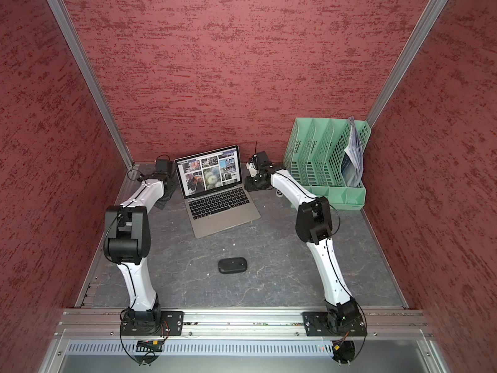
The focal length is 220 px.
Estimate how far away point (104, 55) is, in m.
0.841
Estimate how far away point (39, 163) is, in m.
0.669
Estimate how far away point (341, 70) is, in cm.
88.2
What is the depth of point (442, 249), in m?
0.706
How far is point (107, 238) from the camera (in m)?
0.528
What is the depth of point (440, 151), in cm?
71.4
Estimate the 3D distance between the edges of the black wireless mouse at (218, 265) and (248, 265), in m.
0.113
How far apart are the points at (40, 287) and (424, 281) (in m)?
1.237
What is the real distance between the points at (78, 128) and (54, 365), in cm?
77.9
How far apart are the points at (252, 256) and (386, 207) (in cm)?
60.7
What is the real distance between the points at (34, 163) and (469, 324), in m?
1.314
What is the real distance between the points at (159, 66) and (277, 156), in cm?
71.6
